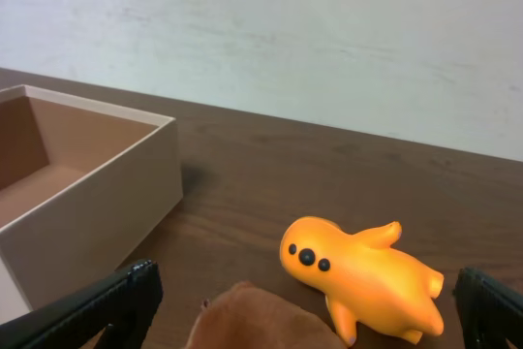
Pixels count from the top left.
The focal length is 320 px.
Input: If a cursor moved straight across the picture from right to left, would it pass the orange toy at (378, 284) before the brown soft toy at (248, 320)?
Output: yes
Input: If a text caption were centered exactly between the orange toy at (378, 284) and the brown soft toy at (248, 320), on which side of the caption would the brown soft toy at (248, 320) be: right or left?
Output: left
